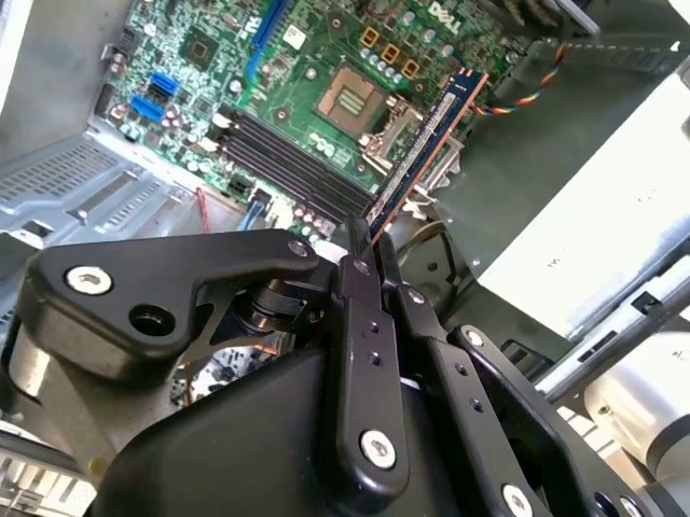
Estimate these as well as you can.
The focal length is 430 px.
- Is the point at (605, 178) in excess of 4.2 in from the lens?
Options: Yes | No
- Yes
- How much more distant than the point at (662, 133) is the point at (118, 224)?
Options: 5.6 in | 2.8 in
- 2.8 in
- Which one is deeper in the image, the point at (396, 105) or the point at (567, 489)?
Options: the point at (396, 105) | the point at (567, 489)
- the point at (396, 105)
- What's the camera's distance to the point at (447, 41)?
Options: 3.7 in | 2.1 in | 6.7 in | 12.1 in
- 12.1 in
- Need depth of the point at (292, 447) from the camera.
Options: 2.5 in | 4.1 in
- 2.5 in
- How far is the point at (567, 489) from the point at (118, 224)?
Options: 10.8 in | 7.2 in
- 10.8 in
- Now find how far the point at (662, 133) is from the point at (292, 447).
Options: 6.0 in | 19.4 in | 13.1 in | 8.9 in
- 8.9 in
